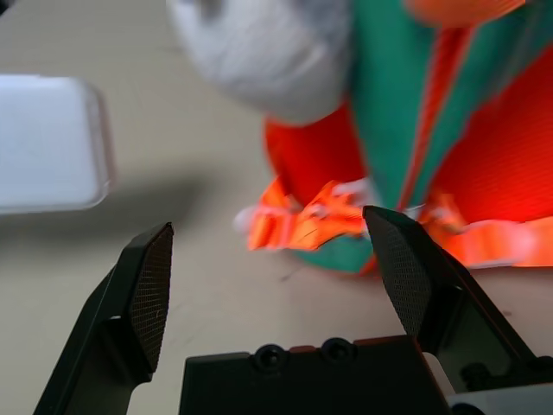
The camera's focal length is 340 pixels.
Work out how far point (391,373) is from the camera's viewpoint. Answer in centimeters. Tell me briefly.
Answer: Depth: 6.3 centimetres.
How far away does point (251,388) sit from the point where this was shot (centimeters)? Tell me briefly.
Answer: Approximately 6.2 centimetres.
Please compute the straight-line distance between point (231,386) and point (445,266). Answer in centimeters. Tell me briefly.
Answer: That's roughly 6.5 centimetres.
